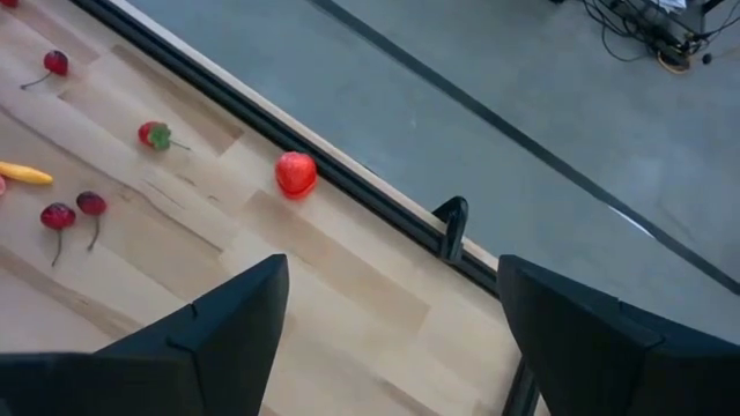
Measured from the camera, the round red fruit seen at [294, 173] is 37.9 cm away.
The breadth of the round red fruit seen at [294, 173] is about 4.2 cm.
